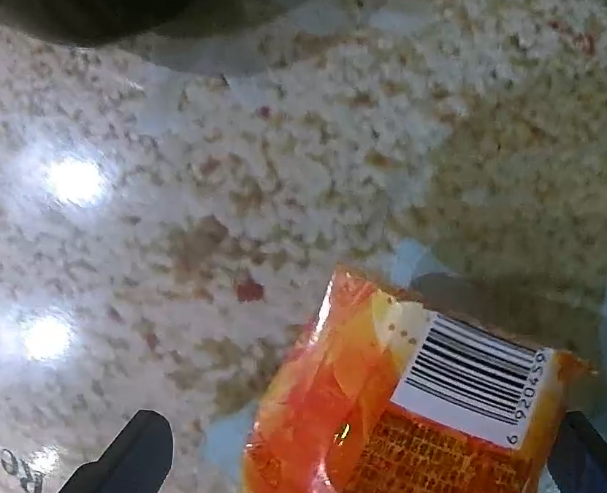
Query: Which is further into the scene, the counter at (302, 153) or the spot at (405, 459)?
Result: counter
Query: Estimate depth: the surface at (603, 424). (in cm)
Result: 10.5
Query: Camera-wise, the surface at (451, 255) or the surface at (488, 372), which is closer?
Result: surface at (488, 372)
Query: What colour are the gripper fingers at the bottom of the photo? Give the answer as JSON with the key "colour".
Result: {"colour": "black"}
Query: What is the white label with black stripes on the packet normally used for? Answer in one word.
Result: Scanning
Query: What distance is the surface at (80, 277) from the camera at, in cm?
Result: 13.9
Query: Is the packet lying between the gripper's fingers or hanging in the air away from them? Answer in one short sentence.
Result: The packet is between the gripper's fingers.
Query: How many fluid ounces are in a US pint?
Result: 16 fluid ounces
